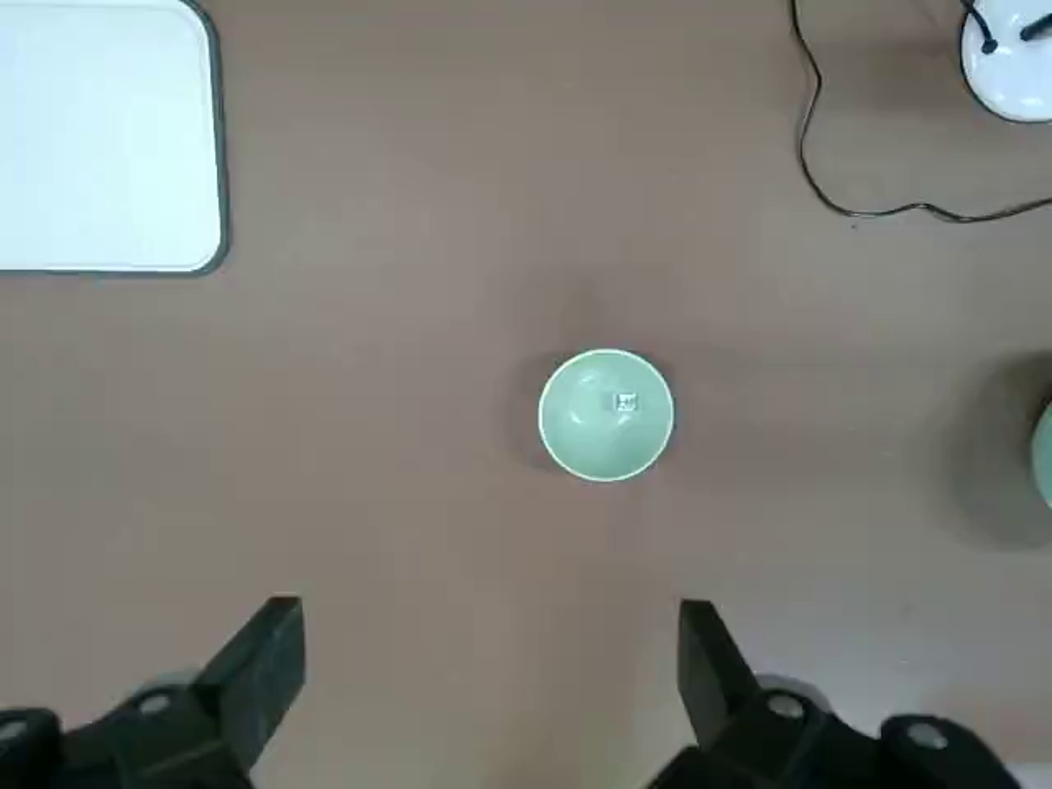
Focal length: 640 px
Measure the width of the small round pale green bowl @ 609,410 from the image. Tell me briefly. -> I'd put it at 4.8 inches.
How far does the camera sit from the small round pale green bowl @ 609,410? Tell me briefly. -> About 24.1 inches from the camera.
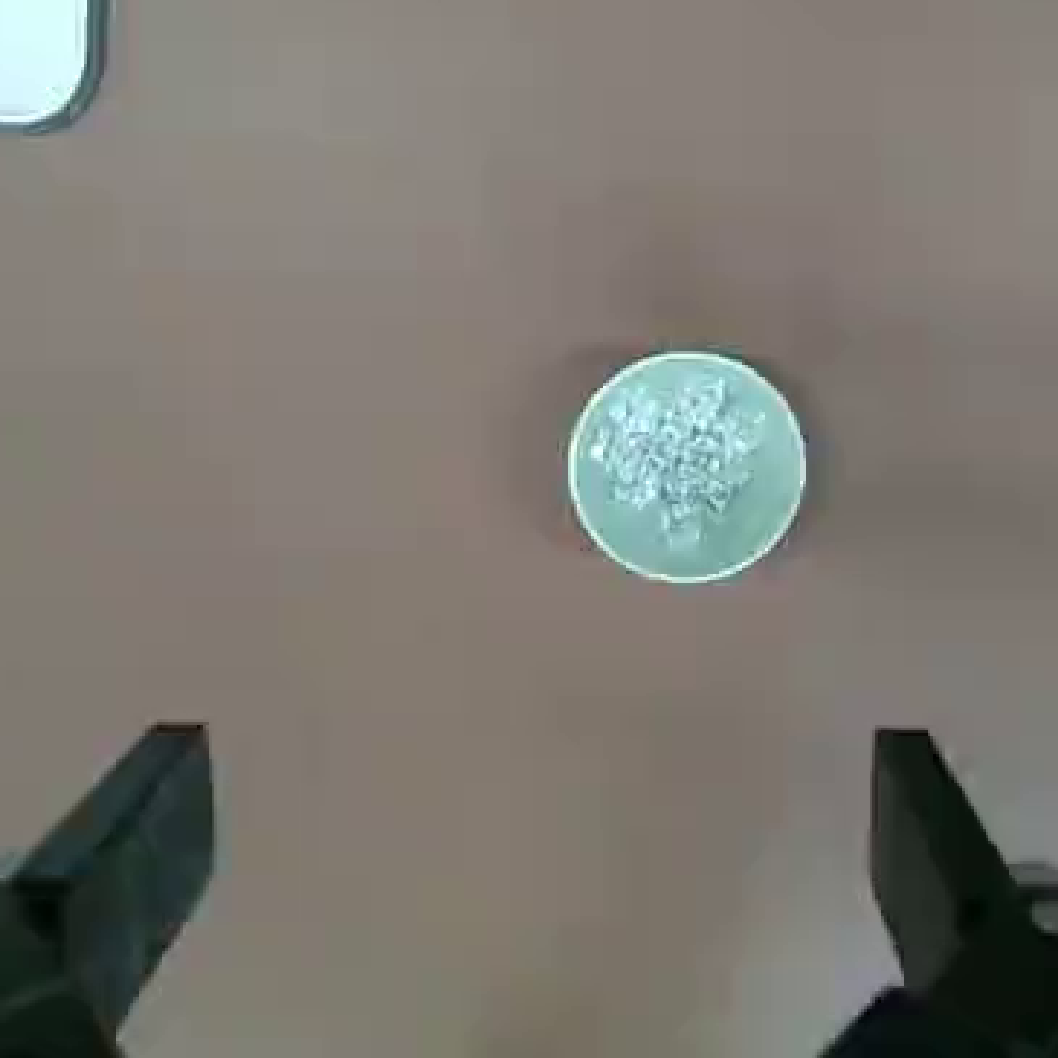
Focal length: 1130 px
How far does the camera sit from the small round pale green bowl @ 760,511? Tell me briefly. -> About 23.7 inches from the camera.
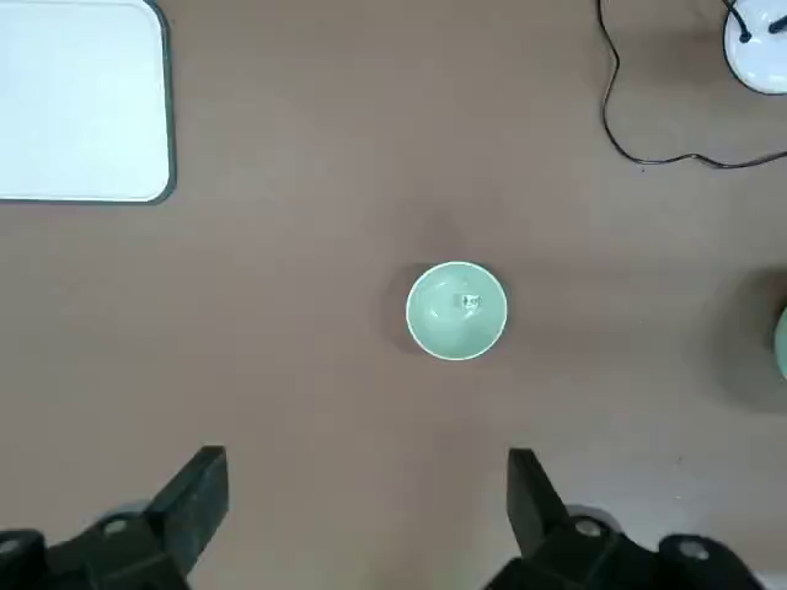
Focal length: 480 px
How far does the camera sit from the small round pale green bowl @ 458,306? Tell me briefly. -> About 24.1 inches from the camera.
